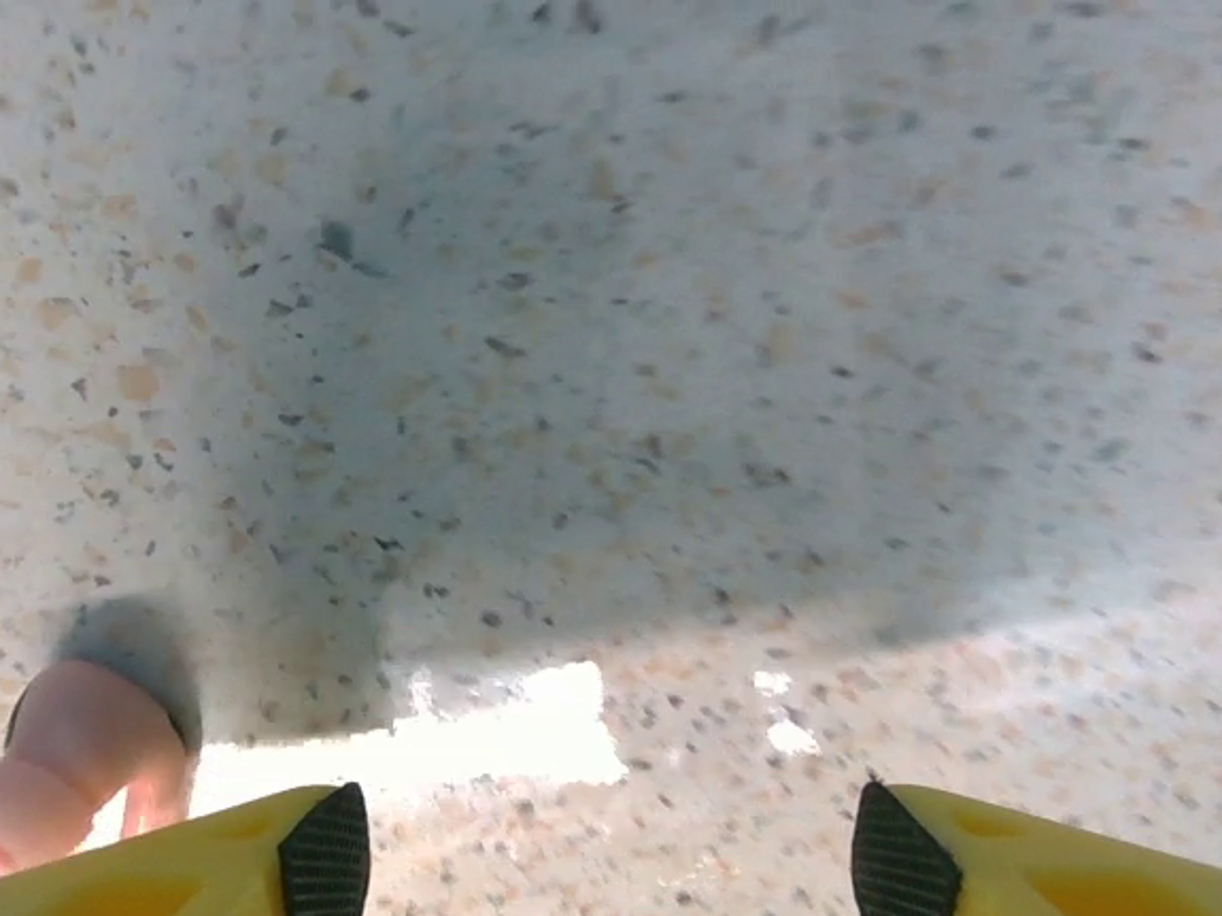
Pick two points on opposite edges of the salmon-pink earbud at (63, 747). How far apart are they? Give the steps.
Physical size ≈ 2.0 cm
Opposite edges: (41, 672), (89, 831)
Apparent size = sqrt((89 - 41)^2 + (831 - 672)^2) = 166 px
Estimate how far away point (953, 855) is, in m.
0.07
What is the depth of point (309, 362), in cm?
9.2
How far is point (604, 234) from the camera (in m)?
0.09
